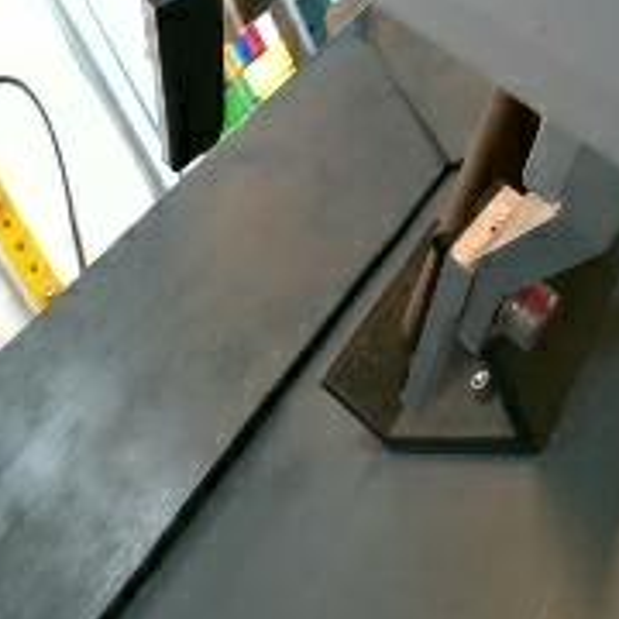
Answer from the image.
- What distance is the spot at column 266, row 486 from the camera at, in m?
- 0.324m
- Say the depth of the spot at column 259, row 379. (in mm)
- 409mm
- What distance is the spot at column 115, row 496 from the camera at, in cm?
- 35.5cm
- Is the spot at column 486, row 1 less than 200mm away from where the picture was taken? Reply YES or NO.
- YES
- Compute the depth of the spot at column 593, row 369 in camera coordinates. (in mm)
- 223mm
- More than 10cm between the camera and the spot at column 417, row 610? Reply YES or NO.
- YES
